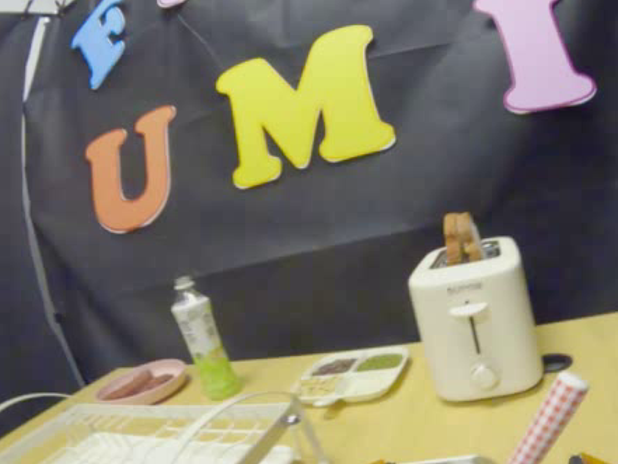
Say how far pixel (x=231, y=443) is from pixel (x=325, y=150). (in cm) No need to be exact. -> 54 cm.
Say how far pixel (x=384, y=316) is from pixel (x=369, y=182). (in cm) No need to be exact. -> 26 cm.
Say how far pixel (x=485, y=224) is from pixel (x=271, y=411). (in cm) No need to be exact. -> 47 cm.
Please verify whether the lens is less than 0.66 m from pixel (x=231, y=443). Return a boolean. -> True
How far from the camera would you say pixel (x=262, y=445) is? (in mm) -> 310 mm.
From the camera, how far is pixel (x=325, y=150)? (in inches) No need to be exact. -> 30 in.
